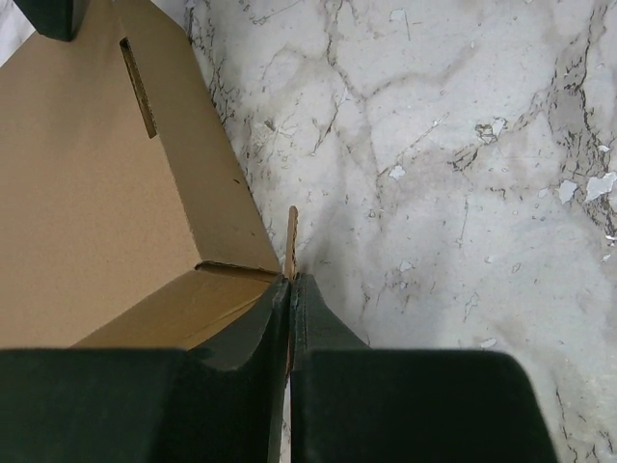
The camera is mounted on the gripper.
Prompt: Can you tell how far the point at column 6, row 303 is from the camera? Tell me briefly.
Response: About 17.7 cm.

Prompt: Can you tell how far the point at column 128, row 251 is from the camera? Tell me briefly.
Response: About 15.0 cm.

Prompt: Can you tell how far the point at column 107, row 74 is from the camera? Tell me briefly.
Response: About 17.5 cm.

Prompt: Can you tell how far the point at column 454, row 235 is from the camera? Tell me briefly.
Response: About 16.1 cm.

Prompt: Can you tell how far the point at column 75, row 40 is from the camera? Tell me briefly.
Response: About 19.1 cm.

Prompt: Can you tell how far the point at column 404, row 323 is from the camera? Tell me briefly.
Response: About 16.3 cm.

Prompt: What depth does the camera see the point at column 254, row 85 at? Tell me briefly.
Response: Close to 22.0 cm.

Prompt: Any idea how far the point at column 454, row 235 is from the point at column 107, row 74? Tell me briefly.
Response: Just about 17.5 cm.

